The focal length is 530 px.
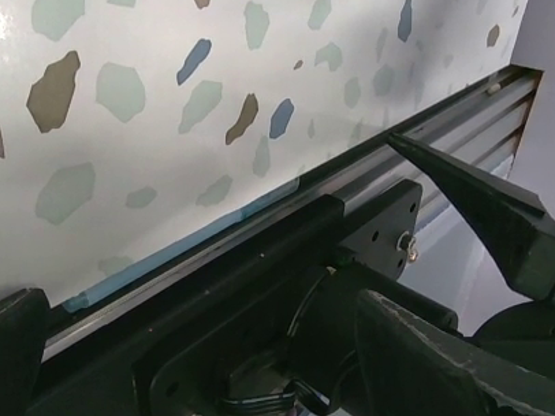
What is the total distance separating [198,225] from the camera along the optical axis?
190 mm

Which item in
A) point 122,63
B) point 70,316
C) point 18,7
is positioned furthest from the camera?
point 70,316

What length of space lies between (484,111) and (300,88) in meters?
0.228

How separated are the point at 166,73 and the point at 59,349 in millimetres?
96

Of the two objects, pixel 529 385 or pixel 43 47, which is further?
pixel 43 47

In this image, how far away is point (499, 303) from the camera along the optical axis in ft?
1.782

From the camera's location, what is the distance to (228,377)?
0.220 metres

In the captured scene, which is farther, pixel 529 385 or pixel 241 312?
pixel 241 312

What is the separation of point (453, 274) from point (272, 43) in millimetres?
344

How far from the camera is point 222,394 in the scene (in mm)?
222

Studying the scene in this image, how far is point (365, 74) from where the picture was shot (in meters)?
0.240

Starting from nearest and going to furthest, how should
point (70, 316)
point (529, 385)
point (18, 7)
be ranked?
point (529, 385)
point (18, 7)
point (70, 316)

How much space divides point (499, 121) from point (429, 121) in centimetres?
12.1

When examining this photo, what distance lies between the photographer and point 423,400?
0.334ft

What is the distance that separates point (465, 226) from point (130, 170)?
0.347 meters

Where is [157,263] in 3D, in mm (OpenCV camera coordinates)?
(-44, 20, 191)

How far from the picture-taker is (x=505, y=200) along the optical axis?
21.4 centimetres

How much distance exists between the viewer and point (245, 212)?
0.221m

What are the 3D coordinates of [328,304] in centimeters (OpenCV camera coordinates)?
(2.2, 4.2, 23.4)

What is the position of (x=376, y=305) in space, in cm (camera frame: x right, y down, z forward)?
(2.4, 2.4, 13.3)

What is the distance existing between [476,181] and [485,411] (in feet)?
0.537

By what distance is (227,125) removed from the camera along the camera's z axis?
18.2 cm

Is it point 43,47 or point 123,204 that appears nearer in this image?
point 43,47
